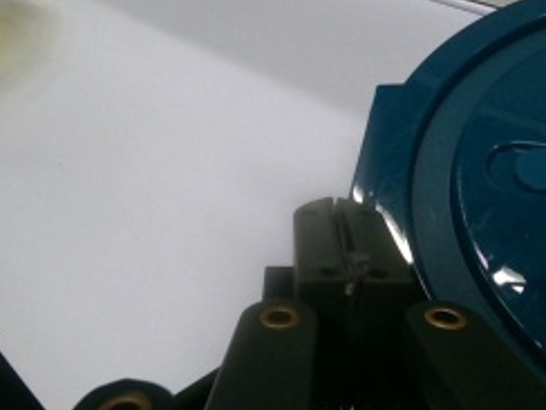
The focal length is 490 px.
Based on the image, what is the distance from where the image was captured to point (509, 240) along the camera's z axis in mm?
116

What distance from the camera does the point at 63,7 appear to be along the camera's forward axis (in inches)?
12.62

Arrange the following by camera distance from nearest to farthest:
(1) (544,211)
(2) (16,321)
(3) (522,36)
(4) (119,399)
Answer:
(4) (119,399)
(1) (544,211)
(3) (522,36)
(2) (16,321)

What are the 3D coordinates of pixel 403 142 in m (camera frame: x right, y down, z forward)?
(0.039, -0.019, 0.144)

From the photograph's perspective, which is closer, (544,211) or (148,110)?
(544,211)

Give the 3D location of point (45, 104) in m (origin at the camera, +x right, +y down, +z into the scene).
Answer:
(-0.123, -0.055, 0.268)

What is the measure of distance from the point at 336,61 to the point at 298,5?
53 mm

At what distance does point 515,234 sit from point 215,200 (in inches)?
4.81

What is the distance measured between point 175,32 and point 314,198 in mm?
145

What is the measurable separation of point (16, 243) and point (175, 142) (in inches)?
3.27

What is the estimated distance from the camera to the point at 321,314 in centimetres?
7.9

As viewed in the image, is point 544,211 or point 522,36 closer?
point 544,211

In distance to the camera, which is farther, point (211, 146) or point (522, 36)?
point (211, 146)

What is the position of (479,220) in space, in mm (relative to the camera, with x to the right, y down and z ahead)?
(53, 4, 122)

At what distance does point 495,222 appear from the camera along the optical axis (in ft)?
0.40

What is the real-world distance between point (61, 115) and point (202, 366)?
0.538 feet

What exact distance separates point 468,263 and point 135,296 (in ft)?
0.42

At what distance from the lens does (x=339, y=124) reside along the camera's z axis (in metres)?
0.22

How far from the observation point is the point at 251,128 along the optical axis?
0.738ft

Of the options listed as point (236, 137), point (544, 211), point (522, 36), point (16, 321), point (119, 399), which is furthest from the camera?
point (236, 137)

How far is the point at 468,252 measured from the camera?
11.4 cm

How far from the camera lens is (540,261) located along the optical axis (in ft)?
0.36

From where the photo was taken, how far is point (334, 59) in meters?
0.24
